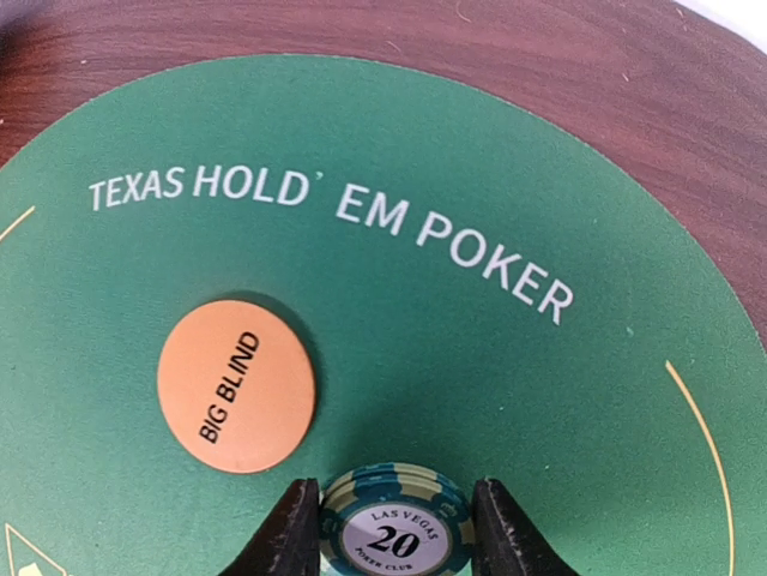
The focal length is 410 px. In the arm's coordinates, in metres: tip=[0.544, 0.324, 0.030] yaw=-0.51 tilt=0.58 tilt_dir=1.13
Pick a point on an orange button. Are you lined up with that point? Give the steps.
Orange button: pixel (235, 377)
Going straight down, the gripper lands at: (395, 503)
Gap right in the image ≈ -0.044 m
Gap up in the image ≈ 0.032 m
Image right, in the arm's axes = (cos(yaw), sin(yaw)) = (cos(-0.51), sin(-0.51)) = (0.873, -0.488)
Image up, in the arm's axes = (-sin(yaw), cos(yaw)) = (0.488, 0.873)
Move = gap right × image right + gap up × image up = -0.044 × (0.873, -0.488) + 0.032 × (0.488, 0.873) = (-0.023, 0.049) m
Goal = tip + move = (0.544, 0.324) + (-0.023, 0.049) = (0.521, 0.373) m
Length of the move = √((-0.023)² + 0.049²) = 0.054 m
Lined up (within 0.02 m)? 0.054 ≥ 0.02, so no
